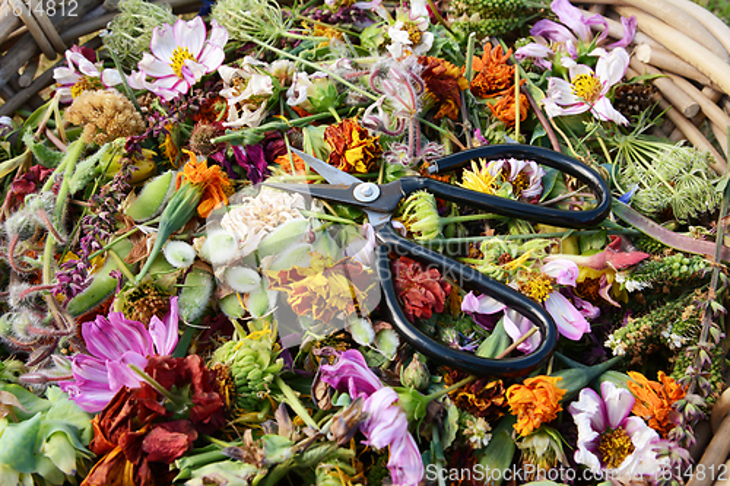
The scissors black handle at (514, 205) has a width of 4 centimetres.
Ranking the pink cosmos flower at (552, 305) and the purple flower at (378, 415) by depth, the farther comes out as the pink cosmos flower.
From the scissors blade at (320, 191) to the purple flower at (378, 415) it is 13 centimetres.
If the purple flower at (378, 415) and the scissors were placed side by side, the bigger would be the scissors.
distance from the scissors black handle at (514, 205) to the scissors at (450, 267) is roughly 5 centimetres
